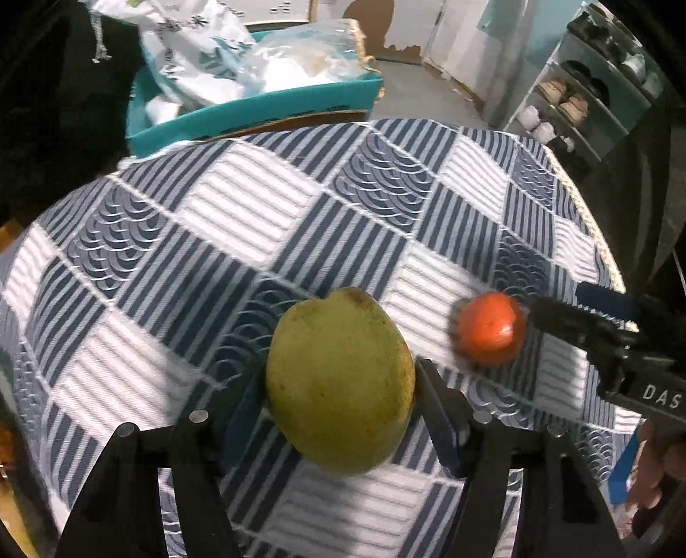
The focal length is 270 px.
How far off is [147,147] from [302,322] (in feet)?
0.982

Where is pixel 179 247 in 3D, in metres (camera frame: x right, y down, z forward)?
(-0.104, -0.021, 0.149)

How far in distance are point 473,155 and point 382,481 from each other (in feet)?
0.928

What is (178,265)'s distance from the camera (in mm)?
145

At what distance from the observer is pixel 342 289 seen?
10.7cm

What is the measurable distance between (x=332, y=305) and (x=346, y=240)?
88mm

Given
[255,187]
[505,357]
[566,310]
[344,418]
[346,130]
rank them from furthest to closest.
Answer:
1. [346,130]
2. [255,187]
3. [505,357]
4. [566,310]
5. [344,418]

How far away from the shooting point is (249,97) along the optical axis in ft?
0.805

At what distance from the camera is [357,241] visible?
181 mm

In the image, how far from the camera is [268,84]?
11.12 inches

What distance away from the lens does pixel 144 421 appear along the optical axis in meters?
0.102

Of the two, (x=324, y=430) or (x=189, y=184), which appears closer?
(x=324, y=430)

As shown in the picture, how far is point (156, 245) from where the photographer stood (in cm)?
14.5

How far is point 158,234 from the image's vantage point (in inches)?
5.78

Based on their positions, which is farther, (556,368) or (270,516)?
(556,368)

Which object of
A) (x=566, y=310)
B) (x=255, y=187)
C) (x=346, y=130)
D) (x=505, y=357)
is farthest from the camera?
(x=346, y=130)

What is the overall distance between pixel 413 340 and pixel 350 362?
0.088 m

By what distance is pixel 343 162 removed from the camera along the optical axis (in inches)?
7.48

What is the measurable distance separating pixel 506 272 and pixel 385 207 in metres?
0.116

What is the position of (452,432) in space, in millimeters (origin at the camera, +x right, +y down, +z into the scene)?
(32, 44, 65)

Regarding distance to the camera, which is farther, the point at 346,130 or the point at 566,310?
the point at 346,130

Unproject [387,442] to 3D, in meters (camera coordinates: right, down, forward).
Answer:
(0.017, 0.060, 0.086)

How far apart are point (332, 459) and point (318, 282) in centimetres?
10.4
